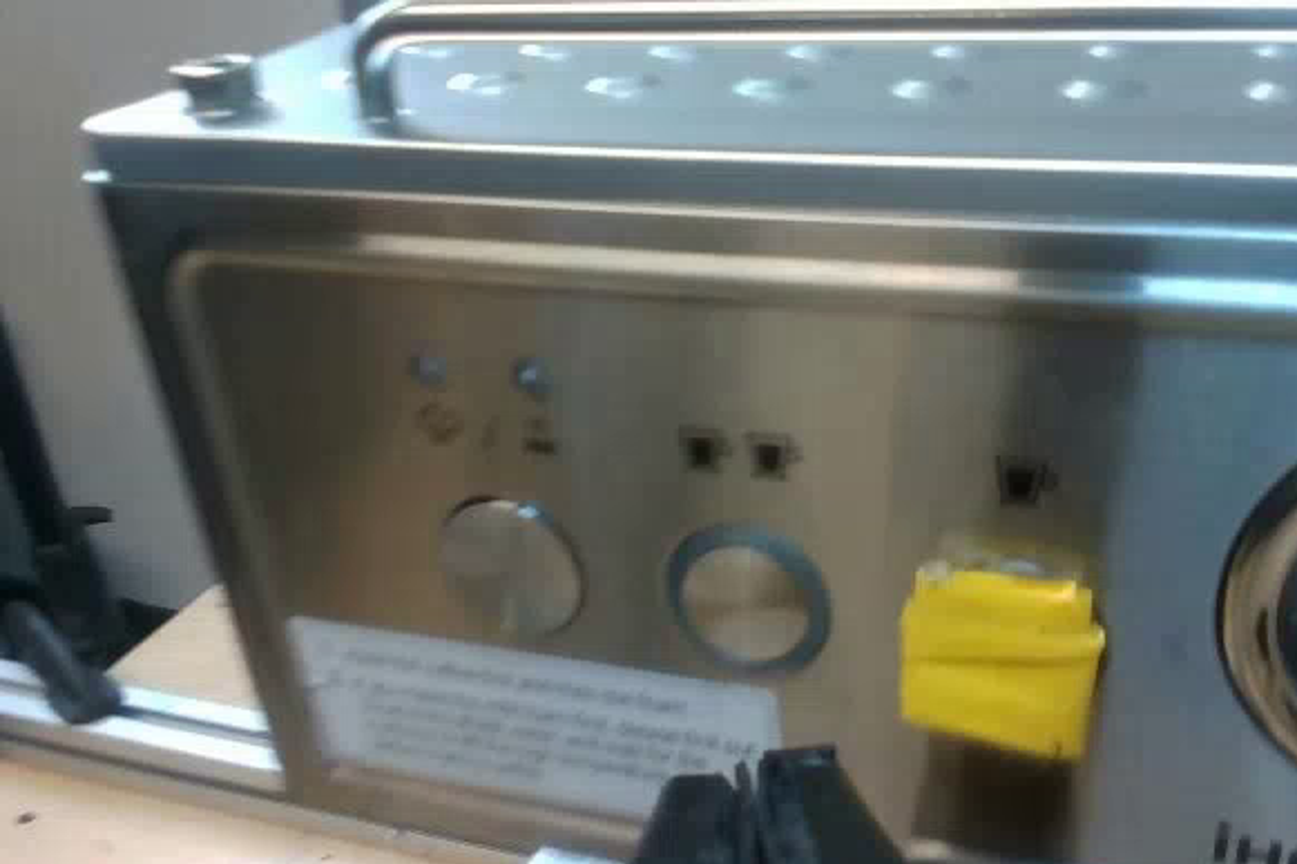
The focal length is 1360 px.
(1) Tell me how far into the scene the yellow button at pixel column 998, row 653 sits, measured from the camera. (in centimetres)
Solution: 14.7 centimetres or so.
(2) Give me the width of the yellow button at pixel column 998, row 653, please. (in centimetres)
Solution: It measures about 2.1 centimetres.
